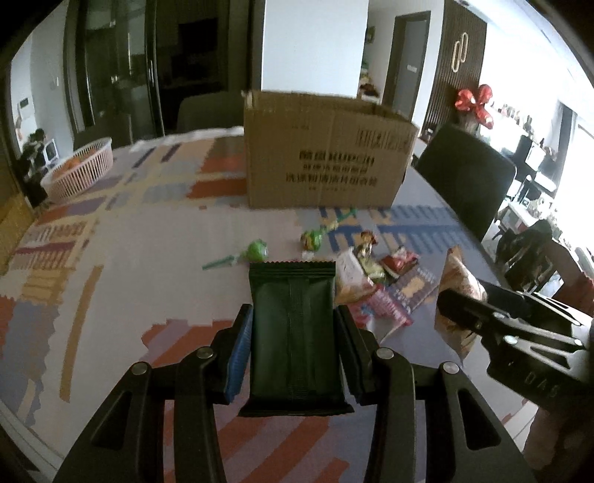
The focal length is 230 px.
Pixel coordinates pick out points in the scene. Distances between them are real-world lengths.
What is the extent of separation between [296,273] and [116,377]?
0.209 m

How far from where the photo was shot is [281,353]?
10.1 centimetres

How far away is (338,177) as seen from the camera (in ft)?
0.983

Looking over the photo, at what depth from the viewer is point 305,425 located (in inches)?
5.81

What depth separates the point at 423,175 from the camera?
749 millimetres

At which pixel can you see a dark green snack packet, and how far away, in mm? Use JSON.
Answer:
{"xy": [293, 327], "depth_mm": 109}

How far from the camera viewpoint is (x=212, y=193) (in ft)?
1.173

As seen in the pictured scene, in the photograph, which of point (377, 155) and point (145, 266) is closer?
point (145, 266)

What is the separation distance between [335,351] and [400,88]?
377.3cm

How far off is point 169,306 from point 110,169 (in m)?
0.526

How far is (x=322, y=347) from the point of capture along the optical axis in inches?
4.04

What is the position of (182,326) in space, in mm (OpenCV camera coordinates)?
(-112, 73, 199)

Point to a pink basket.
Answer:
(80,167)

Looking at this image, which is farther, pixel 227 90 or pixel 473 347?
pixel 227 90

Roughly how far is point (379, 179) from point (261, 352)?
29.2 centimetres

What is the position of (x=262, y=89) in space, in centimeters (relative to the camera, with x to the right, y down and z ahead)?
(-19.1, -98.4, 111.1)

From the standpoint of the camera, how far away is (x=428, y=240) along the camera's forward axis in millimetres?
311

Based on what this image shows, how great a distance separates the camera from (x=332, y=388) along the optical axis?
9.1 cm

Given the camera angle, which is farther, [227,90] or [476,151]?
[227,90]
